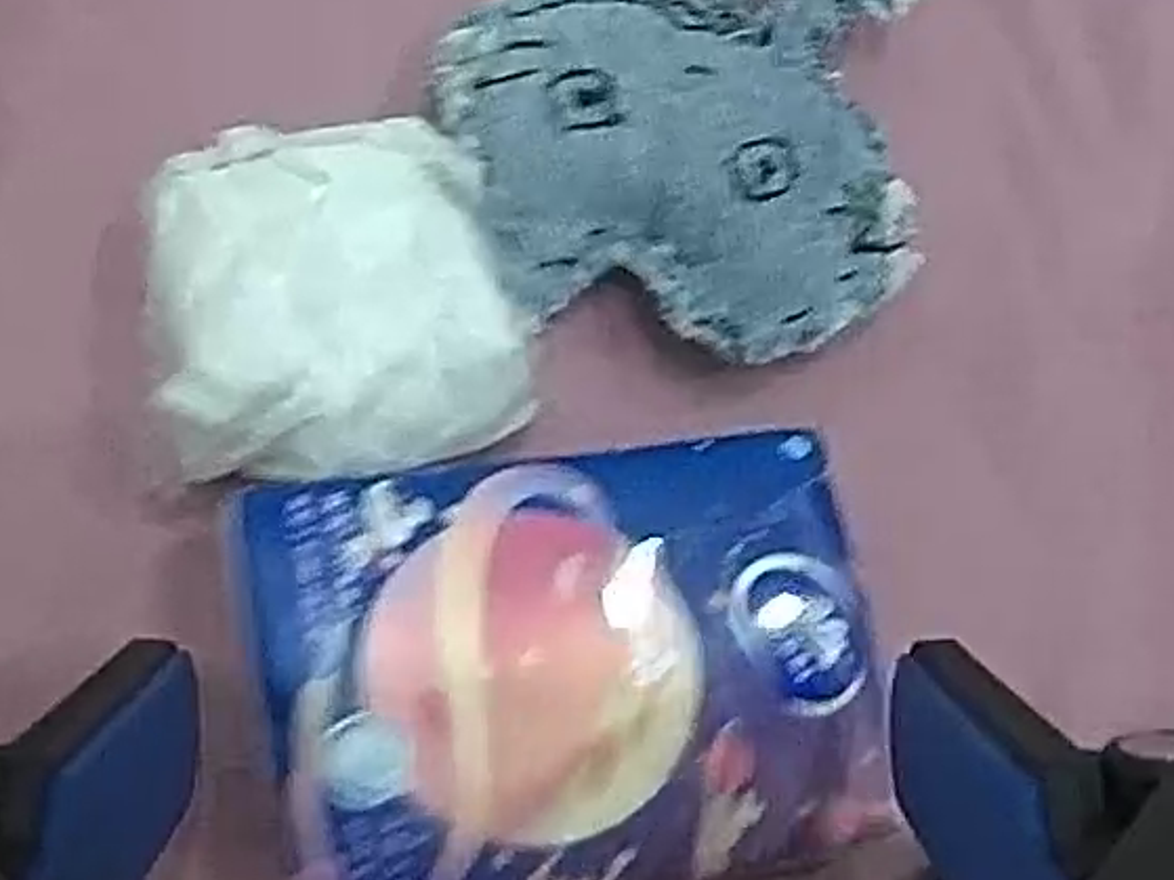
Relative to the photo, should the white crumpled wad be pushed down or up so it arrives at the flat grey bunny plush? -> up
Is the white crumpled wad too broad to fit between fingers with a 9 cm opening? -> no
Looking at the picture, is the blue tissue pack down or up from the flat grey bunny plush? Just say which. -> down
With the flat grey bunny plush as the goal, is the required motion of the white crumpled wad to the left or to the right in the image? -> right
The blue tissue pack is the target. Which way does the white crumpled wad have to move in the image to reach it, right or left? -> right
